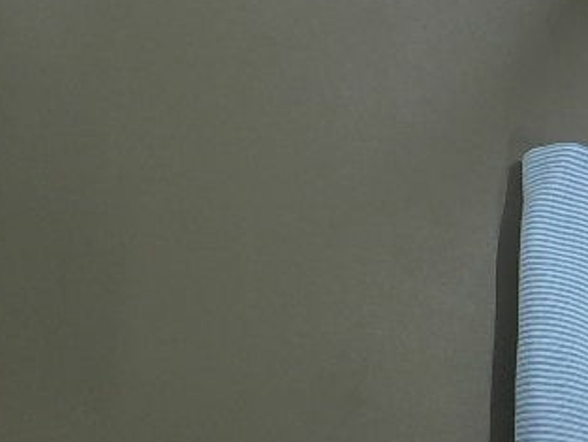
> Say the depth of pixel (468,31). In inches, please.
15.7 in
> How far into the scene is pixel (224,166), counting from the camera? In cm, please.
33.6 cm
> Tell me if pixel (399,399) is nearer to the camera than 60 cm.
Yep
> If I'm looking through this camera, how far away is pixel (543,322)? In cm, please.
34.3 cm
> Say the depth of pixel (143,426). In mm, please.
291 mm
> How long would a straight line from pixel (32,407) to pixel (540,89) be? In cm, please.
25.8 cm
